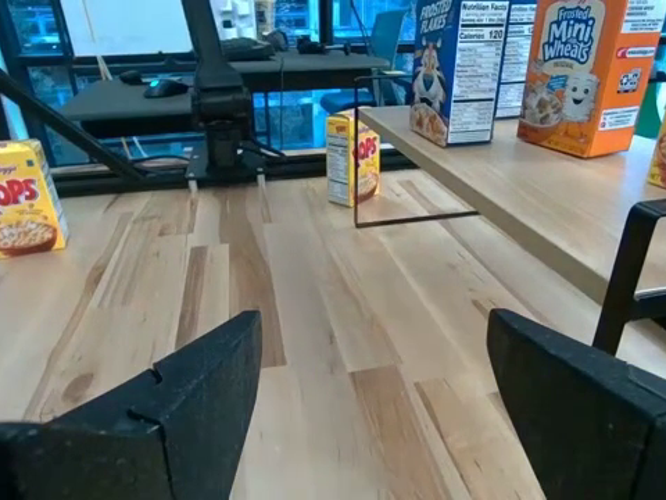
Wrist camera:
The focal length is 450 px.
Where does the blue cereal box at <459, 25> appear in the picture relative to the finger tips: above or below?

Above

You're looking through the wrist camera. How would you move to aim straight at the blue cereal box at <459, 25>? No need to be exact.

7 centimetres right and 9 centimetres up

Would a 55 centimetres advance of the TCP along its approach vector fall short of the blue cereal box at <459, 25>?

No

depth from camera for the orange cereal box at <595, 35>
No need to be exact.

29 centimetres

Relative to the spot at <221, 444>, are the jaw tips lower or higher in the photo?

Higher

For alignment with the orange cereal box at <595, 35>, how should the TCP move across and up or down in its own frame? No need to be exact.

16 centimetres right and 9 centimetres up

